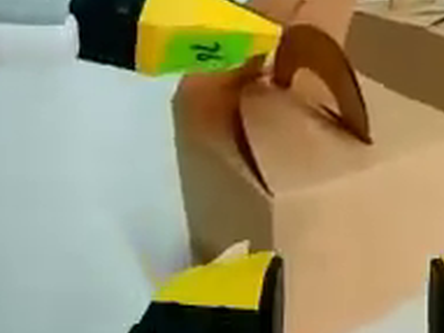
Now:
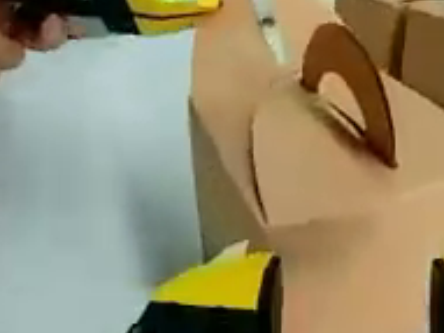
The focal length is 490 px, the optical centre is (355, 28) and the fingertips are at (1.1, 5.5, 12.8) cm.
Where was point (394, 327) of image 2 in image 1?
[362, 302]
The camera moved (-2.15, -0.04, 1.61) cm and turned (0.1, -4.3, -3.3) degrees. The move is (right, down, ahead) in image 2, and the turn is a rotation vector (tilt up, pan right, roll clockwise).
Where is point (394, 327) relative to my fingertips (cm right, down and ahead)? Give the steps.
In image 1: (362, 302)
Lens distortion: too large to triangulate
Estimated depth ~ 15.7 cm
Right of the camera ~ 1.4 cm
Down from the camera ~ 11.0 cm
Offset = (right, down, depth) - fingertips = (1.4, 11.0, 15.7) - (1.1, 5.5, 12.8) = (0.3, 5.5, 2.9) cm
If I closed now, would that point be between the fingertips? no
